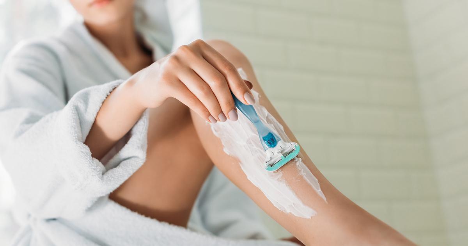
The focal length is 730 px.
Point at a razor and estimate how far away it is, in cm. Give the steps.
Location: (269, 140)
Endpoints: (231, 92), (286, 162)
Span in the image = √((286 − 231)² + (162 − 92)²) = 89 px
Actual span ≈ 9.5 cm
Distance = focal length × actual span ÷ span in the image = 730 × 9.5 ÷ 89 = 77.9 cm
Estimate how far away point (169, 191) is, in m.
0.95
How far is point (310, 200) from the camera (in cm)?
77.2
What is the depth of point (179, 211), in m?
0.98
